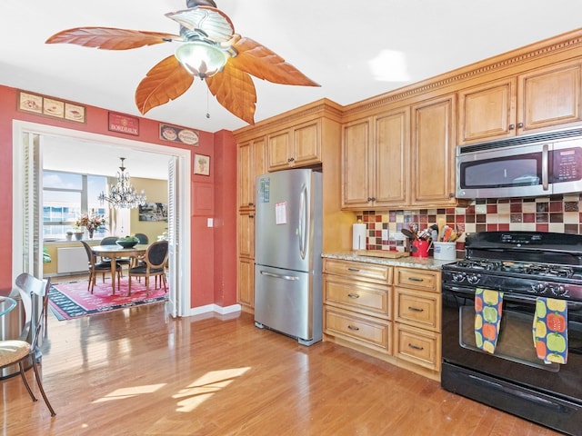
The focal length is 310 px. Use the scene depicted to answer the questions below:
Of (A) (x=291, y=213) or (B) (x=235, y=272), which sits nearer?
(A) (x=291, y=213)

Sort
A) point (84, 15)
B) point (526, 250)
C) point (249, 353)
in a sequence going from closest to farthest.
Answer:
point (84, 15) → point (526, 250) → point (249, 353)

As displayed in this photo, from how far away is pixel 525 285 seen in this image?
1.84 metres

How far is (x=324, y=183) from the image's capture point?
307cm

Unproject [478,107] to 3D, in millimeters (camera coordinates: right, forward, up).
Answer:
(1398, 2340, 823)

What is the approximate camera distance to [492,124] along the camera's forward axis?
2279mm

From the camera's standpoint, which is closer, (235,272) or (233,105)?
(233,105)

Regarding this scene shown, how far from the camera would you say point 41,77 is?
250 cm

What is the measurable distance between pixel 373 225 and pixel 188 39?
8.17 feet

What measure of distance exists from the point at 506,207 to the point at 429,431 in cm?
172

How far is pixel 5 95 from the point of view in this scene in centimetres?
266

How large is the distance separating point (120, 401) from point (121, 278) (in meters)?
4.87

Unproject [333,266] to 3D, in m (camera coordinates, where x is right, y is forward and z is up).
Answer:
(0.40, 2.96, -0.46)

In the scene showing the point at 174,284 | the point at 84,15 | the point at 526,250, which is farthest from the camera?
the point at 174,284

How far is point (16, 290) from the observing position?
2494 millimetres

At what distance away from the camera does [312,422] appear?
6.02ft

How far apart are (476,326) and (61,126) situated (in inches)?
149

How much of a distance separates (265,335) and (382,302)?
51.4 inches

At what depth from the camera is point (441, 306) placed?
222cm

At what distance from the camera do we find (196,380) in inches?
90.9

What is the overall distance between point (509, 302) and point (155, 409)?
7.44 feet

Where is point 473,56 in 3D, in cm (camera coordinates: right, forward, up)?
(126, 218, 112)

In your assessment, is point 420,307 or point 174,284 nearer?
point 420,307
